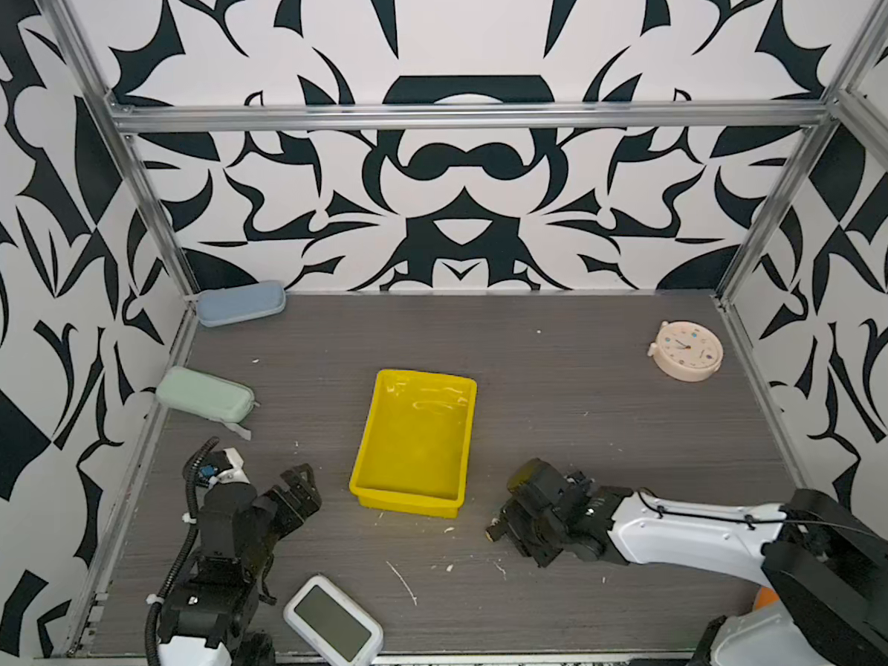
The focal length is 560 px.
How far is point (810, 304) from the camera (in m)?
1.012
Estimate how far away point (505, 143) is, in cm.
101.5
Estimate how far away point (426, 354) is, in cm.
115.8
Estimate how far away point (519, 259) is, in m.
1.221
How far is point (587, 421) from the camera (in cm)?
103.4
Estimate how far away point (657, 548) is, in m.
0.586
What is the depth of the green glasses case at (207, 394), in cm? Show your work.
Real size ≈ 18.8 cm
Endpoints: (160, 382), (254, 406)
Size in pixels = sqrt((254 - 160)^2 + (406 - 382)^2) = 97 px
Depth = focal length * real size / size in pixels = 560 * 18.8 / 97 = 108.5 cm
